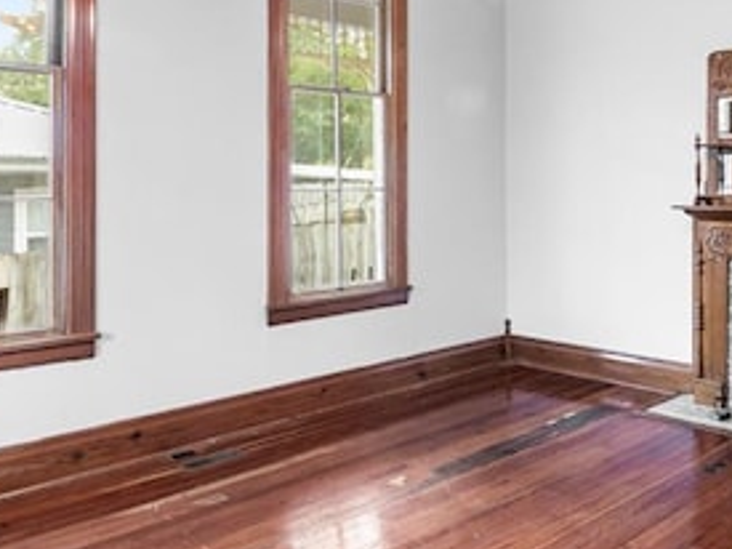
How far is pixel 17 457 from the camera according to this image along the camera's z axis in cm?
396

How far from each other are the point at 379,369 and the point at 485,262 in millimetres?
1160

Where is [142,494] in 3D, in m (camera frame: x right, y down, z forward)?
(-0.93, 0.92, 3.92)

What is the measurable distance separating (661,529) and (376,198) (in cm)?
266

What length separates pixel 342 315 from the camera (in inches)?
198

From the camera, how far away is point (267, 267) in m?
4.68

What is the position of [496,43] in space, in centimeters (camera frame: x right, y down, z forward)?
(91, -161, 575)

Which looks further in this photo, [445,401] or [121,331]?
[445,401]

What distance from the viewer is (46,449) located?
13.3 ft

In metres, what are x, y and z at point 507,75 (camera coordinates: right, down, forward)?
(0.99, -1.39, 5.81)

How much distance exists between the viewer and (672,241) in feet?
16.5

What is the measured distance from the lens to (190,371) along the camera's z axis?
14.7 ft

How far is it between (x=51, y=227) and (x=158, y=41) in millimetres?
1002

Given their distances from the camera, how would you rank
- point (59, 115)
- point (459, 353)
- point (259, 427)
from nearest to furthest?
point (59, 115), point (259, 427), point (459, 353)

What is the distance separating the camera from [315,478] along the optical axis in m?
4.02

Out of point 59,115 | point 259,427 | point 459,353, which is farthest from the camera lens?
point 459,353

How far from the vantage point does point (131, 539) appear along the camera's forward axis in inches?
137

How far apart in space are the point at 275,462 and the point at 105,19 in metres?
2.21

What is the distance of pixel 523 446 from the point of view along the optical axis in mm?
4346

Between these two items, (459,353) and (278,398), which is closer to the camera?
(278,398)

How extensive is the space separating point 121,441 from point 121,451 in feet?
0.16

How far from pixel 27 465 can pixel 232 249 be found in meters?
1.32
